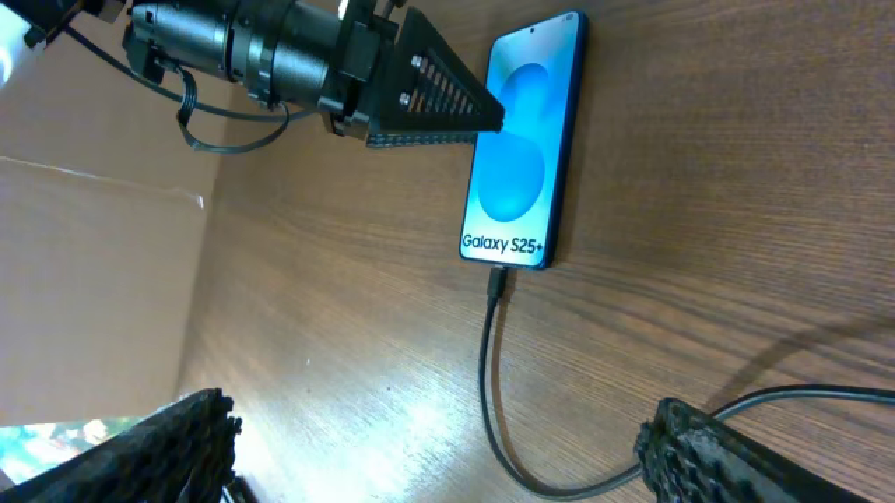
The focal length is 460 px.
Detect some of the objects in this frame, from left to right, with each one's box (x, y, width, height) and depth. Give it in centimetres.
cardboard box: [0, 35, 220, 390]; 70.6 cm
blue smartphone: [460, 11, 127, 259]; 28.6 cm

